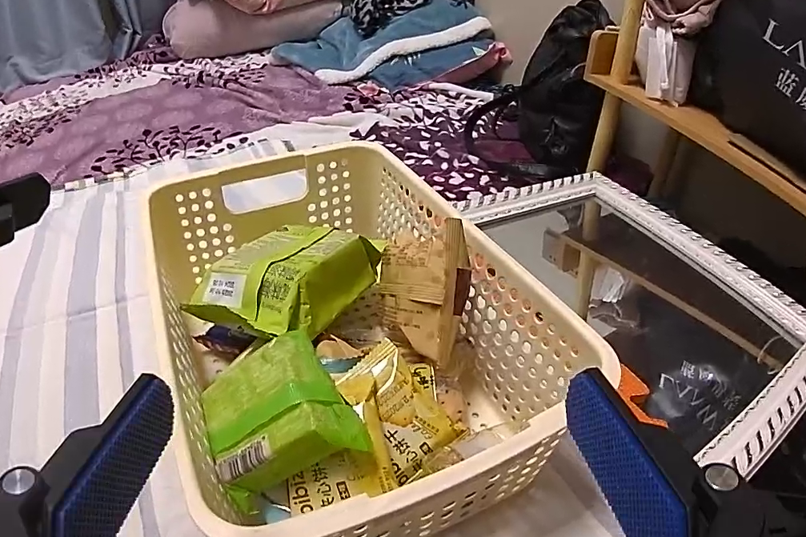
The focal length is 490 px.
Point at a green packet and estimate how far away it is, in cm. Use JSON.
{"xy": [289, 279], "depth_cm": 27.8}
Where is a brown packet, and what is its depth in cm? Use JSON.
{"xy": [422, 290], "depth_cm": 27.8}
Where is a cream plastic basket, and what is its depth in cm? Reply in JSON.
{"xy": [529, 344], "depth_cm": 25.9}
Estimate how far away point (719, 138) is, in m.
0.474
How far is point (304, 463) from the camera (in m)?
0.202
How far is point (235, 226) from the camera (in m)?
0.382
